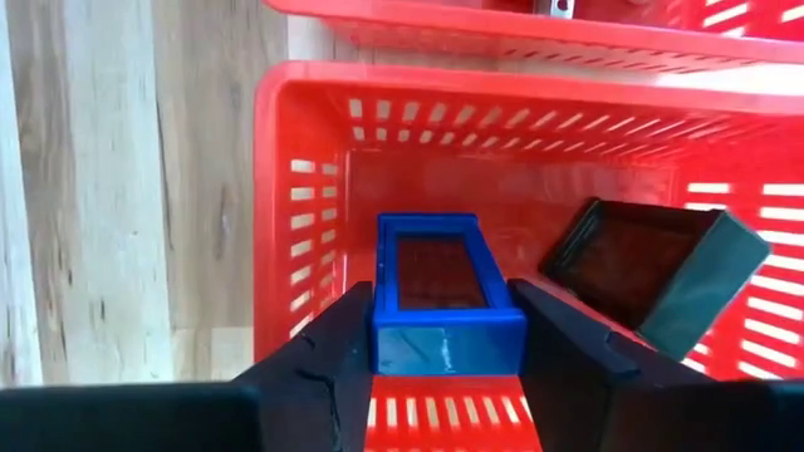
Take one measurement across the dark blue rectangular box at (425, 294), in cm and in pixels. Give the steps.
Real size ≈ 3.2 cm
Opposite edges: (374, 294), (508, 294)
Size in the image = 508 - 374 = 134 px
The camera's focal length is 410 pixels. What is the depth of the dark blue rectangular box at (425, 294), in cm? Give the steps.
Depth = focal length · real size / size in the image = 410 · 3.2 / 134 = 9.8 cm
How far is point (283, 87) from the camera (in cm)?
8.1
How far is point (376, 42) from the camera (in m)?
0.129
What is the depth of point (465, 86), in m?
0.084
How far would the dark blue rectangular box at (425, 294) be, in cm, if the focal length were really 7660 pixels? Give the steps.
Depth = focal length · real size / size in the image = 7660 · 3.2 / 134 = 182.9 cm
